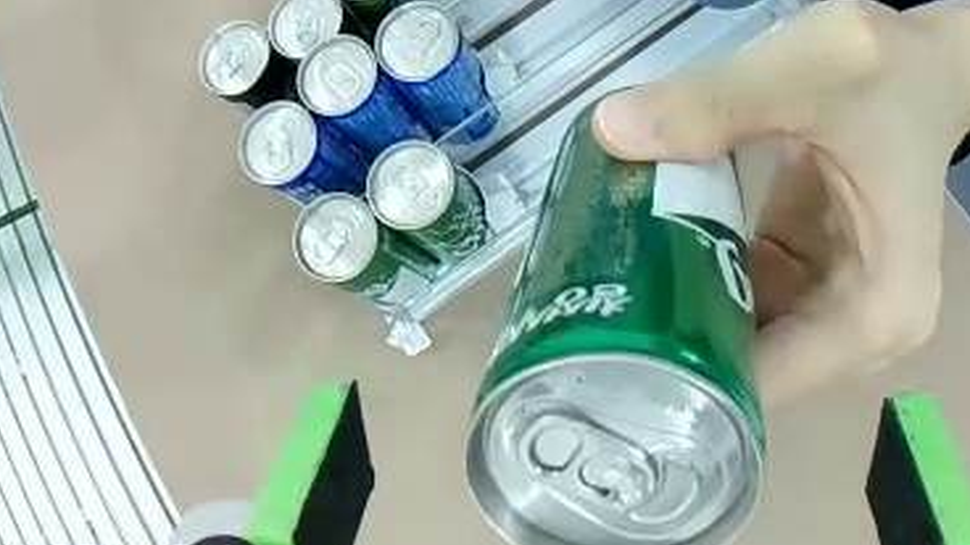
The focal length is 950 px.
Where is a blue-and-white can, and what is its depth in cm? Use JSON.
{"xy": [428, 56], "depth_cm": 55.5}
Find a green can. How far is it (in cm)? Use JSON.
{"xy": [338, 243], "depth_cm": 52.3}
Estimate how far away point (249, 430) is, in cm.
63.9
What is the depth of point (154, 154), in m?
0.71
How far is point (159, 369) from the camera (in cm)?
65.8
